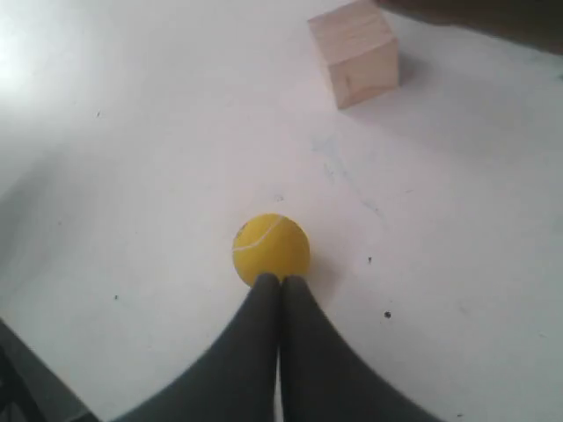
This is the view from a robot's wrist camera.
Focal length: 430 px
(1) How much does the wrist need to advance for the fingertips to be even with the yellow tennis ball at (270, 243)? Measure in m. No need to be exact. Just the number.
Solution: 0.17
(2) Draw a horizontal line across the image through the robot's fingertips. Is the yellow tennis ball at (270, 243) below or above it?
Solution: above
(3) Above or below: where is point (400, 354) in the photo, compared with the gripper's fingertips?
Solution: below
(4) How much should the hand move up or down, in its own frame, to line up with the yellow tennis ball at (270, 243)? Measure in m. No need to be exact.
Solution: down by 0.07
